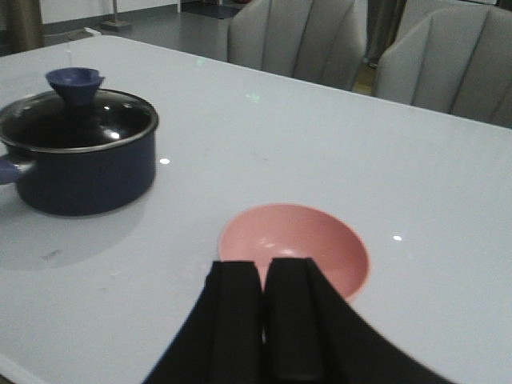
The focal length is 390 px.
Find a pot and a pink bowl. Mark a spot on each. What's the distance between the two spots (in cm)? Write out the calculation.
Pot: at (89, 171), depth ≈ 41.0 cm
Pink bowl: at (308, 241), depth ≈ 40.9 cm
Gap in the image plane ≈ 23.8 cm
Depth gap = 41.0 - 40.9 = 0.1 cm
Total distance = √(gap in the image plane² + depth gap²) = √(23.8² + 0.1²) = 23.8 cm
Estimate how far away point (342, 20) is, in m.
1.29
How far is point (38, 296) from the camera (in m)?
0.35
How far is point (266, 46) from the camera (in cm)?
141.2
